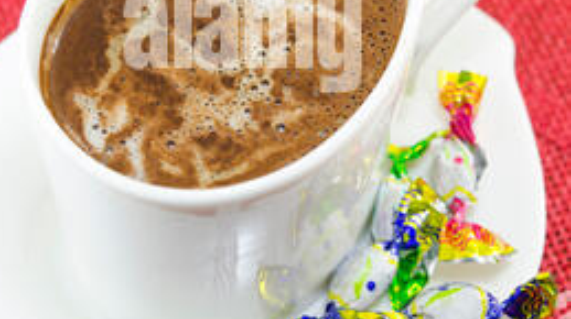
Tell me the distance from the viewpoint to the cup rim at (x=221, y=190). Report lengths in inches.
roughly 14.1 in
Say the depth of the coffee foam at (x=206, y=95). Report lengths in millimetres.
roughly 395 mm
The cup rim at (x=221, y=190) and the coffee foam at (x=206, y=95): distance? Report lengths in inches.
roughly 1.6 in
